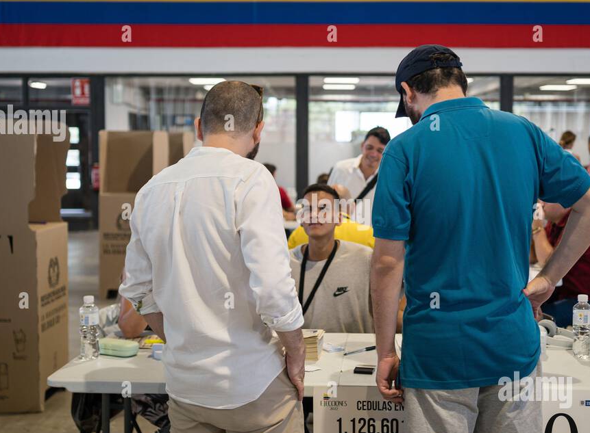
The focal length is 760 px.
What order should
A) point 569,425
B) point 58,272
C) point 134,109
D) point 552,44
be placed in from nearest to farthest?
point 569,425
point 58,272
point 552,44
point 134,109

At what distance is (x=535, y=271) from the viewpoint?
4.39m

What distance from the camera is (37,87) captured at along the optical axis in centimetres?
1231

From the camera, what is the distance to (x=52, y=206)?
4.60 meters

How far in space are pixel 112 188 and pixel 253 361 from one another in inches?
217

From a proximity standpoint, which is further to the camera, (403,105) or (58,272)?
(58,272)

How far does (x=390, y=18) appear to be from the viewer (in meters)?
7.45

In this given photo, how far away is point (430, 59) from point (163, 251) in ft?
2.76

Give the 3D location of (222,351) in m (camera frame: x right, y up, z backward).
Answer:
(-0.19, -0.35, -1.94)

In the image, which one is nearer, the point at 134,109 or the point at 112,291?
the point at 112,291

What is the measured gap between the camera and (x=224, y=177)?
189 cm

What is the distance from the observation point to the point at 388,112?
38.6 ft

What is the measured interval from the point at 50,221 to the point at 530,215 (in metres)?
3.44

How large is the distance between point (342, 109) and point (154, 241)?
1004cm

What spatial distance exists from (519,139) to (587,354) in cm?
113

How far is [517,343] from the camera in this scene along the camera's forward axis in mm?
1850

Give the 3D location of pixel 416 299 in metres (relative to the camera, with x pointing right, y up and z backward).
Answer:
(0.31, -0.21, -1.89)

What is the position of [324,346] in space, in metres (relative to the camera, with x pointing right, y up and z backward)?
(0.11, -0.49, -2.80)

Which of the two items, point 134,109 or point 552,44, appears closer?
point 552,44

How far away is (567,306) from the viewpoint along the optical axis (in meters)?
3.58

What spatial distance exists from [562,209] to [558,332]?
0.93 meters

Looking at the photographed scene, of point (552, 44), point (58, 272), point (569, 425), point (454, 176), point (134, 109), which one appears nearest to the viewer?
point (454, 176)

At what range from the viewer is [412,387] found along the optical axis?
74.0 inches
